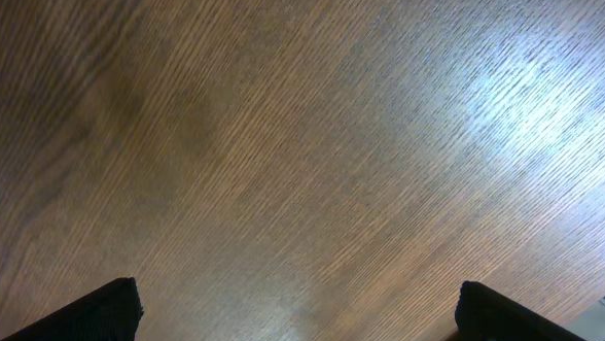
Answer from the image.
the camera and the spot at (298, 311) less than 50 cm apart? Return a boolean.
true
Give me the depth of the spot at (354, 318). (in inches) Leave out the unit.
10.5
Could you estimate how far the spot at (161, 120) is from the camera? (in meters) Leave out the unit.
0.199
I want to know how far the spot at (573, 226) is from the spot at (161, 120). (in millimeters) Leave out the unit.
288
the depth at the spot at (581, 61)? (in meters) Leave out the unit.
0.193
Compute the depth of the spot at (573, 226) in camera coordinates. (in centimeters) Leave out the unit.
23.8
